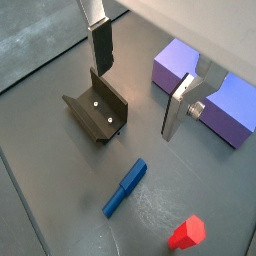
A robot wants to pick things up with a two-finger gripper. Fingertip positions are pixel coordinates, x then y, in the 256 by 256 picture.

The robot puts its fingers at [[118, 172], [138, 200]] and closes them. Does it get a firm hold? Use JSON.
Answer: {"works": true}

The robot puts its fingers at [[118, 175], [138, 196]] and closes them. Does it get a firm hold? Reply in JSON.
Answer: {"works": true}

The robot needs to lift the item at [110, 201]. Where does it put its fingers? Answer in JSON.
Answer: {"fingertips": [[117, 178], [134, 200]]}

